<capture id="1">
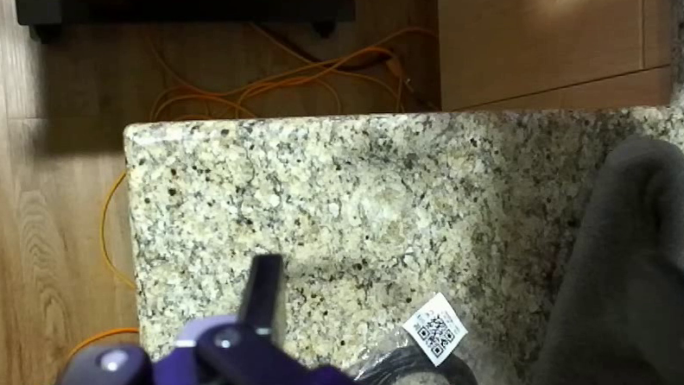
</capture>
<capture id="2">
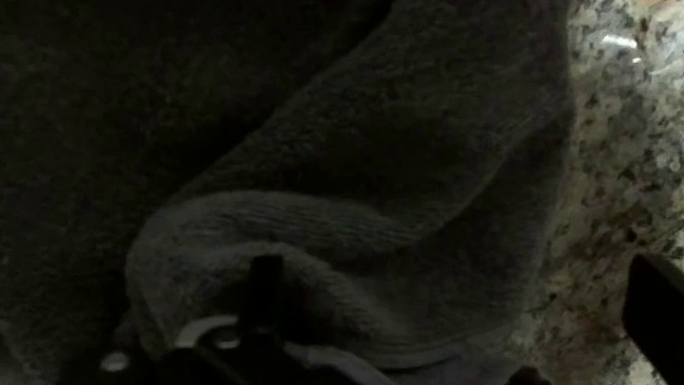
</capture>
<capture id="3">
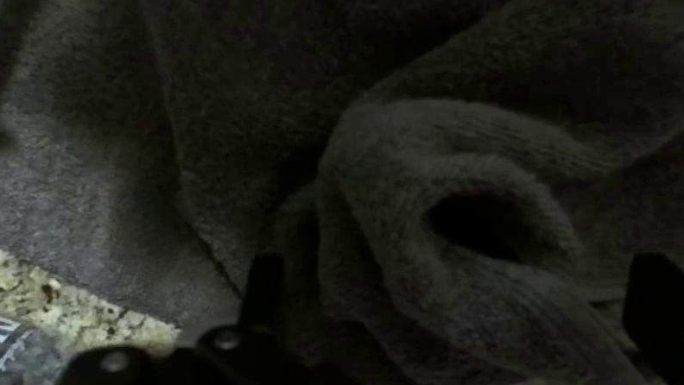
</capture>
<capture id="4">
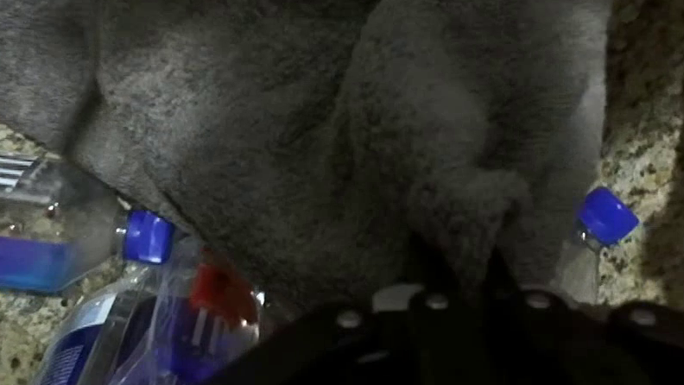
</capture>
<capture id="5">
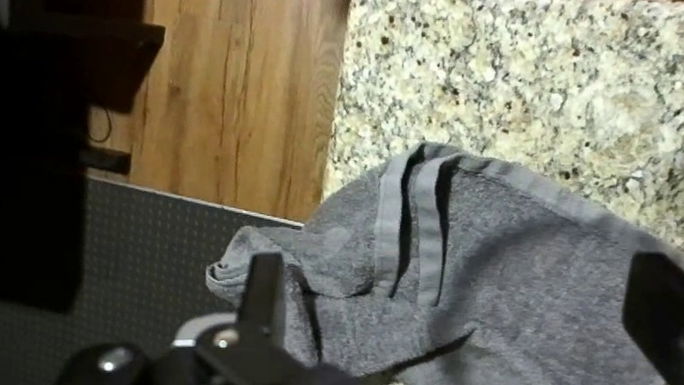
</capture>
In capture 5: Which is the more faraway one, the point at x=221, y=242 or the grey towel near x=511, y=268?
the point at x=221, y=242
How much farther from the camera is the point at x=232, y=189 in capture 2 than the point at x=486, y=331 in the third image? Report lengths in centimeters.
3.5 centimetres
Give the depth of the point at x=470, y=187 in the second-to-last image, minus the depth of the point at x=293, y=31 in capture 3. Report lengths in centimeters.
-6.0 centimetres
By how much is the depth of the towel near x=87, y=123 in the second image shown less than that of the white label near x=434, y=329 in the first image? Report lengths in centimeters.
38.3 centimetres
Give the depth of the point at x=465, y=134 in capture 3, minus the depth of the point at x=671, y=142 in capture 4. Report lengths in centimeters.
-18.9 centimetres
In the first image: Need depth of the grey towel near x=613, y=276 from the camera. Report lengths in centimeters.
61.9 centimetres
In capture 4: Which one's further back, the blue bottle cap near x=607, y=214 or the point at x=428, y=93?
the blue bottle cap near x=607, y=214
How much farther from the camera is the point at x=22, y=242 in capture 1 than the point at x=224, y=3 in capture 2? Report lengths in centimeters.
110.5 centimetres
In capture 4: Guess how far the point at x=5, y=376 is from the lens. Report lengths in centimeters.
43.9 centimetres
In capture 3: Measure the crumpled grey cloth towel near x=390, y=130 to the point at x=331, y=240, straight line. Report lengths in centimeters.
4.7 centimetres
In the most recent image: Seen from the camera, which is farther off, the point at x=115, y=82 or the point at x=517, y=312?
the point at x=115, y=82
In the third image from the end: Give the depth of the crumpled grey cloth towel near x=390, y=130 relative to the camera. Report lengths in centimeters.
19.0 centimetres
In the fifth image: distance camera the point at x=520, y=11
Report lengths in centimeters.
49.2 centimetres
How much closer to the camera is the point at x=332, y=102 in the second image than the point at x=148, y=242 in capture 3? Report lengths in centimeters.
5.6 centimetres
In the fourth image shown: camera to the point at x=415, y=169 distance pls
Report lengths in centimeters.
15.4 centimetres
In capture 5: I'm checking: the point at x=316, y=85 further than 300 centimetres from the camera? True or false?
false
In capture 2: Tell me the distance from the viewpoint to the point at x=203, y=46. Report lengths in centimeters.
20.4 centimetres
